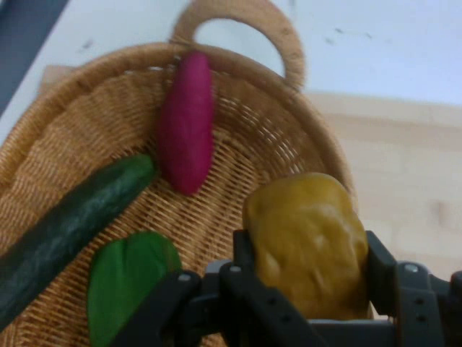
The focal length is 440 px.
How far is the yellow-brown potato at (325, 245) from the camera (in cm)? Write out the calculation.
Real size ≈ 4.1 cm
Endpoints: (255, 251), (367, 243)
Size in pixels = sqrt((367 - 255)^2 + (251 - 243)^2) = 112 px
Distance from the camera = focal length * real size / size in pixels = 440 * 4.1 / 112 = 16.1 cm
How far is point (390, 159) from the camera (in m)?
0.389
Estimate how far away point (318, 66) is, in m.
0.412
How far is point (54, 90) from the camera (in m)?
0.333
